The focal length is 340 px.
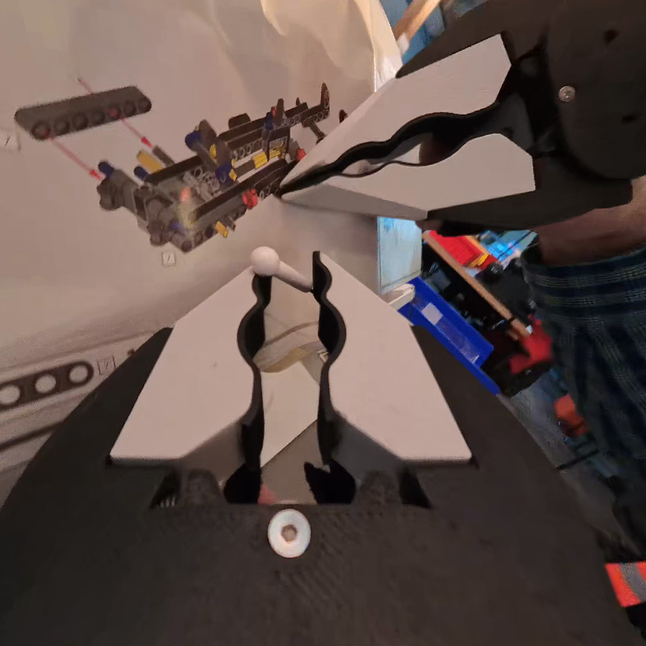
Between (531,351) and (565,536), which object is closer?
(565,536)

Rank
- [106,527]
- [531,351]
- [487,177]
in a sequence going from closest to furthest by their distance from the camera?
[106,527]
[487,177]
[531,351]

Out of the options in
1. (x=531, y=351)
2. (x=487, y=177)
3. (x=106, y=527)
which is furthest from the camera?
(x=531, y=351)

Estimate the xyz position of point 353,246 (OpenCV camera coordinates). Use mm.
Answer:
(16, -45, 196)

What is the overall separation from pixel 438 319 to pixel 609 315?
55.8 cm

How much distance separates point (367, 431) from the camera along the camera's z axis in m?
0.07

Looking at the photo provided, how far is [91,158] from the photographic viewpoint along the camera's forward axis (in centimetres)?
9.1

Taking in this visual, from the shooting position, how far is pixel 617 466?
1.077 ft

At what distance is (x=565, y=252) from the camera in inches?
9.21

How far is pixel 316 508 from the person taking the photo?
0.06 metres

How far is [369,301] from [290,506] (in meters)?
0.06

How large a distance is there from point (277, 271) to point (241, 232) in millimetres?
31

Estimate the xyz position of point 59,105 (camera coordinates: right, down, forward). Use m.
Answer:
(-0.071, -0.059, 0.082)

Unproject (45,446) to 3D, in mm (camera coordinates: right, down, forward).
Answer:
(-52, 23, 62)

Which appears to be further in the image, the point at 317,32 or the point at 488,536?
the point at 317,32

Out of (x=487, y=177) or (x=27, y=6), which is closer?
(x=27, y=6)

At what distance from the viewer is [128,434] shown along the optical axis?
65 mm

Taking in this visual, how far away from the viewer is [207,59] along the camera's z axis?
0.366 ft

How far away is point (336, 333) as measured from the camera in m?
0.10

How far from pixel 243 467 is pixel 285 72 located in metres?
0.29

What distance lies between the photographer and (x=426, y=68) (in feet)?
0.44

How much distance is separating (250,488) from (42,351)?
240 mm

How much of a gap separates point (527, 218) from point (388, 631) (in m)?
0.14
